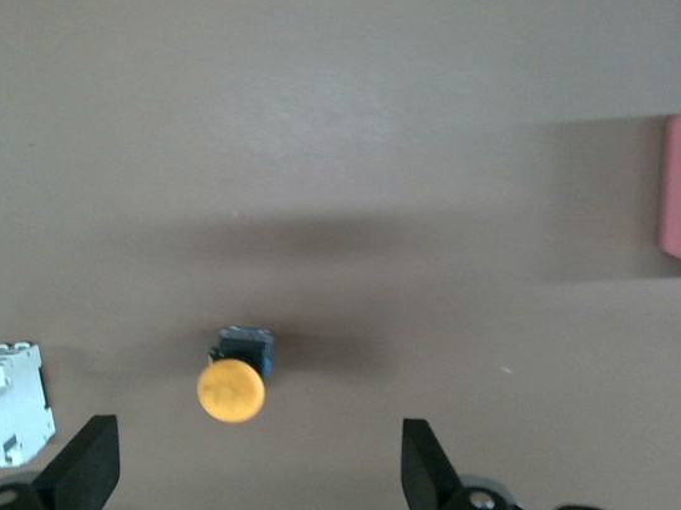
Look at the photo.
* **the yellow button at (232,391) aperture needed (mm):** 39
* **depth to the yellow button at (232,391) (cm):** 28.4
